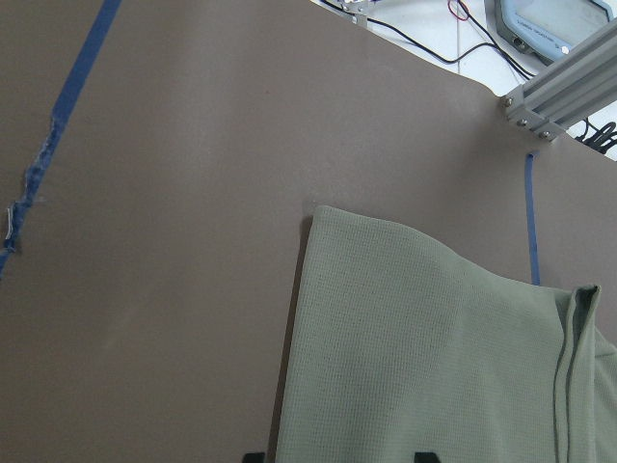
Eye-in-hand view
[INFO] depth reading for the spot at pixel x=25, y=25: 27.8 cm.
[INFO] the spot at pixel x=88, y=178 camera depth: 26.4 cm.
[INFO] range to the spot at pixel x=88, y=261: 24.9 cm.
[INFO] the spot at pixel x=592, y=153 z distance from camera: 52.0 cm.
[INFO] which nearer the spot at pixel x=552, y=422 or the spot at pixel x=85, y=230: The spot at pixel x=85, y=230.
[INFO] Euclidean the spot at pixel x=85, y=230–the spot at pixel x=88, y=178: 3.2 cm.
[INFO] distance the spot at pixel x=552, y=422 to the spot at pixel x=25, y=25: 47.2 cm.
